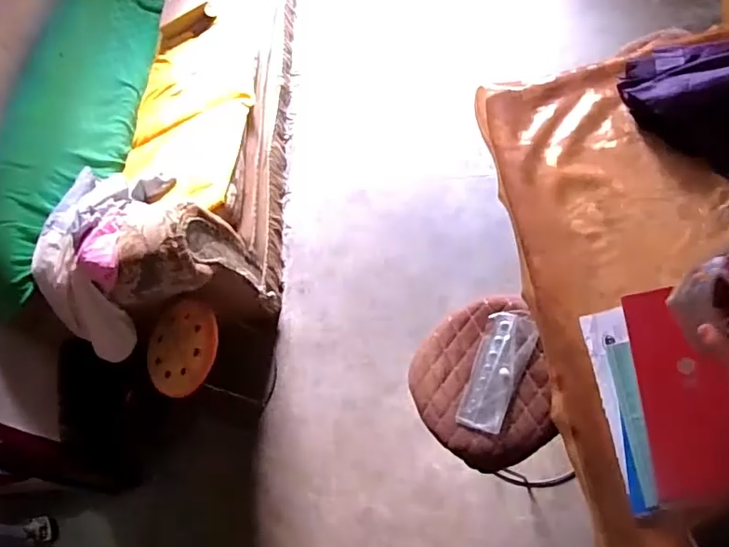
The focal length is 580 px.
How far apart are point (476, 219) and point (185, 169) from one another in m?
0.98

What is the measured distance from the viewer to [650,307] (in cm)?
54.6

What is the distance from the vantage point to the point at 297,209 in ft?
6.83

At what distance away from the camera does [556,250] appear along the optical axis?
29.09 inches

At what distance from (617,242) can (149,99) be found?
2.13 m

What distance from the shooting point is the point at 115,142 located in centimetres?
209.0

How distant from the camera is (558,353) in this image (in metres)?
0.68

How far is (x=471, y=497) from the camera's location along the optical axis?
1381 mm

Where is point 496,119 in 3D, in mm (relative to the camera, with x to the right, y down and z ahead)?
(205, -248, 883)

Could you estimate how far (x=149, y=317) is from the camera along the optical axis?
1.61m

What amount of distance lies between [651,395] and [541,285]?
241 millimetres

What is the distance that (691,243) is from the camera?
65.5 cm

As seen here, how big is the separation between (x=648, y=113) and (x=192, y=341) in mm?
1352

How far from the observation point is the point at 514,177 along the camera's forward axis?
2.686 feet

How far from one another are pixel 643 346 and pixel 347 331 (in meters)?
1.28

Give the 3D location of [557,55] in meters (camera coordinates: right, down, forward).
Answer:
(0.703, -0.844, 1.999)

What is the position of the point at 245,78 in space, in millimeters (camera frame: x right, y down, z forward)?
(-489, -709, 2059)
